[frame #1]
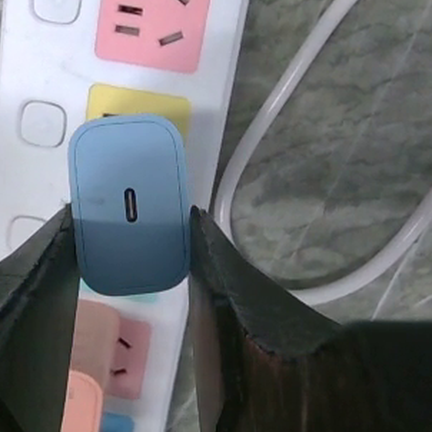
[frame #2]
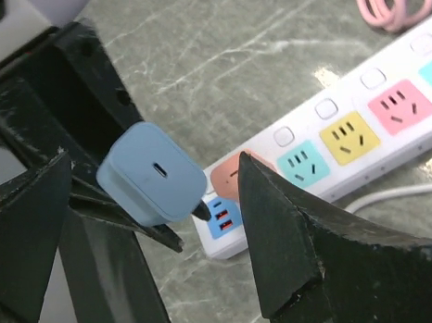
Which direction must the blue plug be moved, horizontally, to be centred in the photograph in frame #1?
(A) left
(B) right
(B)
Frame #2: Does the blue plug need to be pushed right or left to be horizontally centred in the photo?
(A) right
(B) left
(A)
